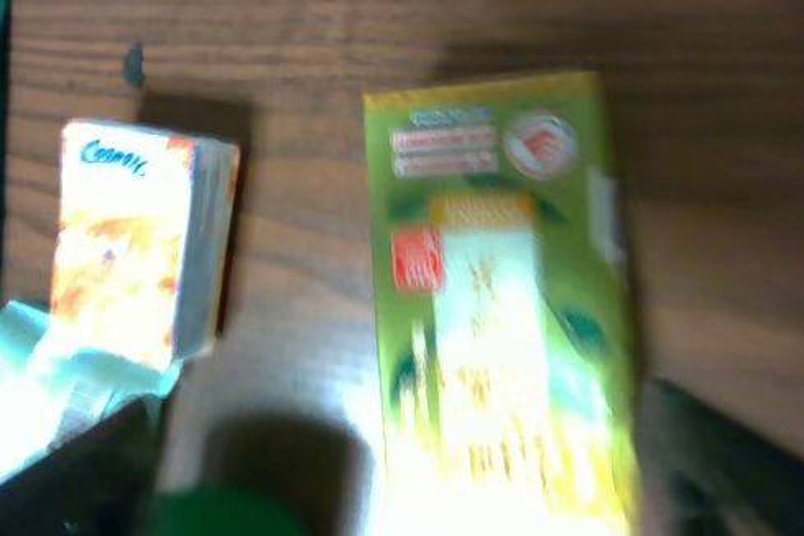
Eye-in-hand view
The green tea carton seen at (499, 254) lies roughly 5 centimeters from the fingertips.
